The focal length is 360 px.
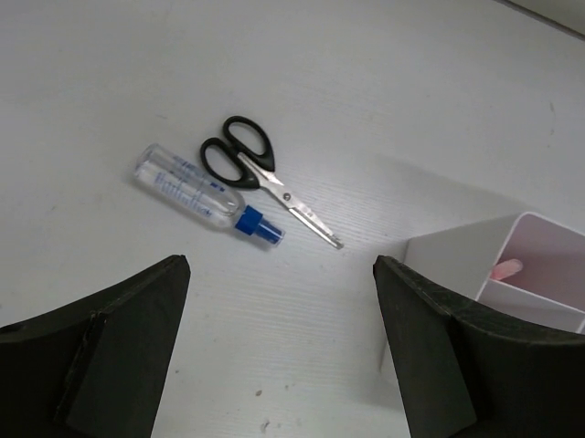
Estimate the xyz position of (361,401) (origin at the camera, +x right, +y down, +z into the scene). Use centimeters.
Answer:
(6.1, 16.3, 32.5)

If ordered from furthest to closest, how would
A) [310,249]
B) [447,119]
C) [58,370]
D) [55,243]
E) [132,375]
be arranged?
[447,119] > [310,249] > [55,243] > [132,375] > [58,370]

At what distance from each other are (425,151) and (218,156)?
220mm

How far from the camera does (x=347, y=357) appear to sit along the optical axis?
0.328 meters

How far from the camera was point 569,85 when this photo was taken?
1.522 ft

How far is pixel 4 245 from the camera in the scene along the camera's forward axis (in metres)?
0.266

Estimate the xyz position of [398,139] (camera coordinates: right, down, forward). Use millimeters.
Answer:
(110, -90, 378)

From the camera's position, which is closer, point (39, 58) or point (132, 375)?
point (132, 375)

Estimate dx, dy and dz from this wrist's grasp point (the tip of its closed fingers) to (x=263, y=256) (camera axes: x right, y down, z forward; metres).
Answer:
(-0.022, 0.013, 0.170)

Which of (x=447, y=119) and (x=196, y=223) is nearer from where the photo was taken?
(x=196, y=223)

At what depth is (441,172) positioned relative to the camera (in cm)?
38.7

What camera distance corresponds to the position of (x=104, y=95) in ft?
0.991

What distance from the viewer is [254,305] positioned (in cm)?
31.1

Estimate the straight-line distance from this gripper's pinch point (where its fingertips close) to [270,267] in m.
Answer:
0.173

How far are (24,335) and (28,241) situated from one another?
25.3 centimetres

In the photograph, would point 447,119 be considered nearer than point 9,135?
No

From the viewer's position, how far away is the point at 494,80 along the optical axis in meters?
0.429

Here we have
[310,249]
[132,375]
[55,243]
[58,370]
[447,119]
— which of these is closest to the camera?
[58,370]

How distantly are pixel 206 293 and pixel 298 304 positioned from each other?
8.2 centimetres

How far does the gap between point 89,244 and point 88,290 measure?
3.7 centimetres

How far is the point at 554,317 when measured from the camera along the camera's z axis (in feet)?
0.929

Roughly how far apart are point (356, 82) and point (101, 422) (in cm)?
36.6

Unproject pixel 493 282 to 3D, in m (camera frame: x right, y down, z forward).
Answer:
(0.140, 0.041, 0.251)

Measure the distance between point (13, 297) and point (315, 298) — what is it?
0.238 m

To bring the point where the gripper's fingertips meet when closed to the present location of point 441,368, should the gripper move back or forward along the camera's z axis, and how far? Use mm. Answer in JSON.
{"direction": "back", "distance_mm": 66}

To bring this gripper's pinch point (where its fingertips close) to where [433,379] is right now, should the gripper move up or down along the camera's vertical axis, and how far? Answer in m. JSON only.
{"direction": "down", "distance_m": 0.022}

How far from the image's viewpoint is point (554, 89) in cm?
45.5
